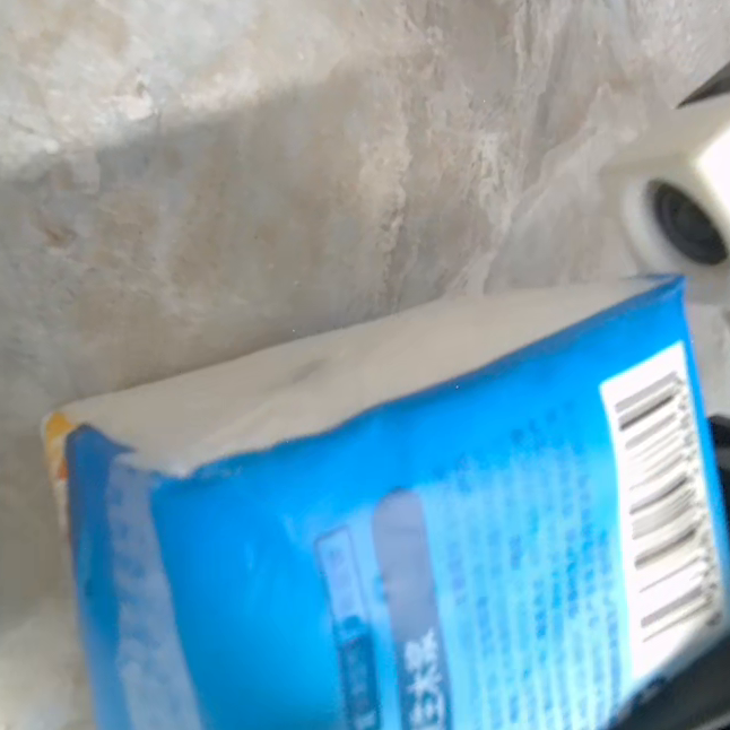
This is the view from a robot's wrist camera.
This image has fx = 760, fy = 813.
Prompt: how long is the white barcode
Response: 4.3 cm.

